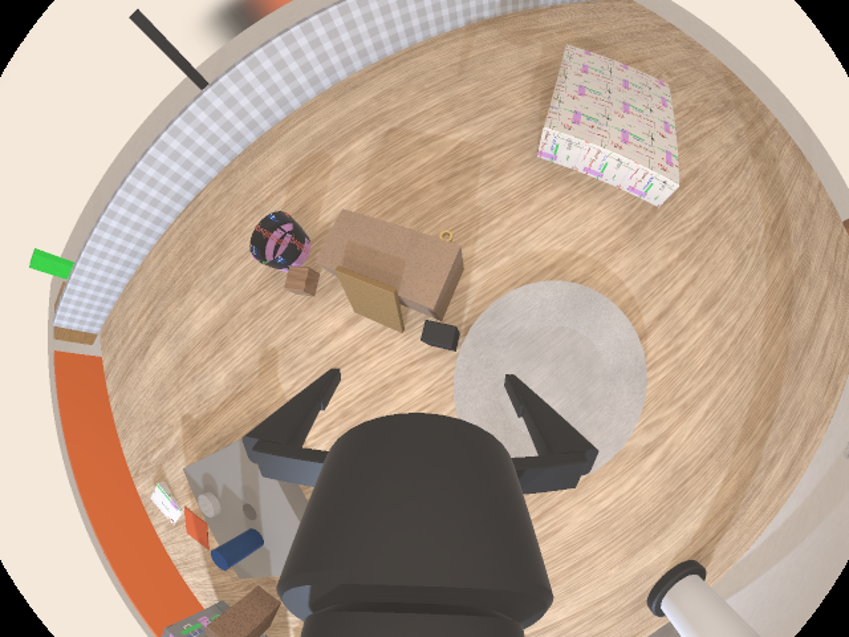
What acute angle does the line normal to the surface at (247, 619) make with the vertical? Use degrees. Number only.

90

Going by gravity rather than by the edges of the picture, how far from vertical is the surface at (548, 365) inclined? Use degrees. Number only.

90

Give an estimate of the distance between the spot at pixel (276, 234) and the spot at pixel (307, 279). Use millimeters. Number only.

94

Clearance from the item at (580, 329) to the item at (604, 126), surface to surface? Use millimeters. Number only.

146

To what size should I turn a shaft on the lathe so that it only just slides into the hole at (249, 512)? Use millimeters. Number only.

23

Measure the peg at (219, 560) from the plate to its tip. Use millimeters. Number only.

69

